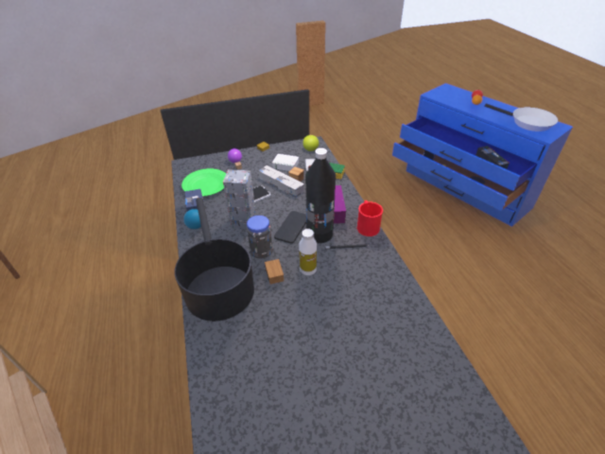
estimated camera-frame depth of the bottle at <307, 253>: 108.7 cm
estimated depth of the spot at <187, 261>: 108.6 cm
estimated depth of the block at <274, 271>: 112.2 cm
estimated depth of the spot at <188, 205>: 130.9 cm
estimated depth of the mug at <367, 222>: 122.9 cm
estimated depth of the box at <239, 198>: 121.5 cm
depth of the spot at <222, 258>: 115.1 cm
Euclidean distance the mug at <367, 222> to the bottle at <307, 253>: 25.2 cm
